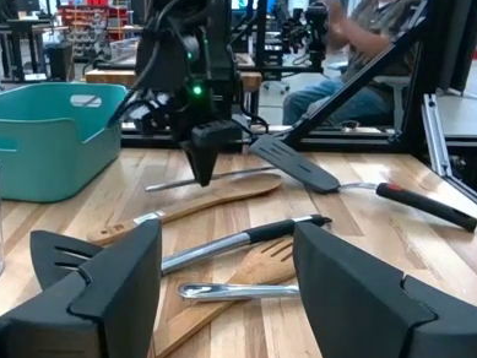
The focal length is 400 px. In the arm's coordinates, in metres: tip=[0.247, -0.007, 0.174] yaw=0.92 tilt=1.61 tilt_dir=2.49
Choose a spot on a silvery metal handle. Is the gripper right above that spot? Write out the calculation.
Silvery metal handle: at (194, 291)
Spot straight below the gripper: below the image
Gap right in the image ≈ -0.009 m
Gap up in the image ≈ 0.207 m
Image right, in the arm's axes = (cos(yaw), sin(yaw)) = (cos(0.92), sin(0.92)) = (0.606, 0.796)
Image up, in the arm's axes = (-sin(yaw), cos(yaw)) = (-0.796, 0.606)
Move = gap right · image right + gap up · image up = -0.009 · (0.606, 0.796) + 0.207 · (-0.796, 0.606) = (-0.170, 0.118) m
New position = tip + move = (0.247, -0.007) + (-0.170, 0.118) = (0.077, 0.111) m
Length of the move = √((-0.170)² + 0.118²) = 0.207 m
Lined up (within 0.02 m)? 0.207 ≥ 0.02, so no
